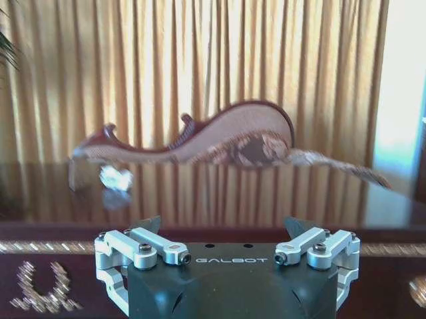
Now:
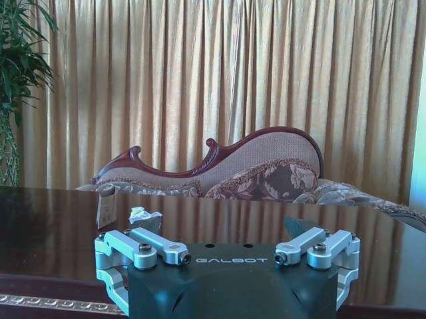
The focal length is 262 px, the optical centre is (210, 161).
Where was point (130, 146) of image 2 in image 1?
[105, 124]
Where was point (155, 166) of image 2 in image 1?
[131, 143]
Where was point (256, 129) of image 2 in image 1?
[230, 103]
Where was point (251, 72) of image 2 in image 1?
[224, 46]
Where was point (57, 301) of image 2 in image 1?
[39, 246]
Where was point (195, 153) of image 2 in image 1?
[171, 128]
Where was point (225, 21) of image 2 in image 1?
out of view
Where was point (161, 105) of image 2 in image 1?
[134, 82]
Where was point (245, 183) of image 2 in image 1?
[220, 155]
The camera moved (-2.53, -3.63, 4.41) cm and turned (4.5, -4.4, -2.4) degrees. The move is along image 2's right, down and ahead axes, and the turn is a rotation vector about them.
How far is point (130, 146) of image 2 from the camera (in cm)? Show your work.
In image 1: (105, 124)
Lens distortion: small
With the camera's turn undone = (105, 124) rotated by (-4.5, 4.4, 2.4) degrees = (130, 142)
Disparity in y = 142 − 146 = -4 px, too small to triangulate
Depth ≈ 248.5 cm
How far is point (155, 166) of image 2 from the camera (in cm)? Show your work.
In image 1: (131, 143)
Lens distortion: small
With the camera's turn undone = (131, 143) rotated by (-4.5, 4.4, 2.4) degrees = (153, 161)
Disparity in y = 161 − 166 = -5 px, too small to triangulate
Depth ≈ 244.7 cm
